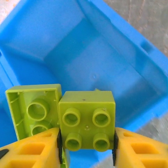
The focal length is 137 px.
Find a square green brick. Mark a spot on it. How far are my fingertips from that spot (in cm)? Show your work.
Where the fingertips would meet: pixel (88, 134), depth ≈ 9.3 cm
Square green brick: pixel (86, 124), depth ≈ 8.1 cm
Forward = object depth - fingertip depth = 8.1 - 9.3 = -1.2 cm
Right of the fingertips ≈ -0.1 cm
Down from the fingertips ≈ -1.1 cm
Straight-line distance = √(forward² + right² + down²) = √((-1.2)² + (-0.1)² + (-1.1)²) = 1.6 cm
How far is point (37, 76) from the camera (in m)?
0.228
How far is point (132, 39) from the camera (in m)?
0.134
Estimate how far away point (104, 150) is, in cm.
8.0
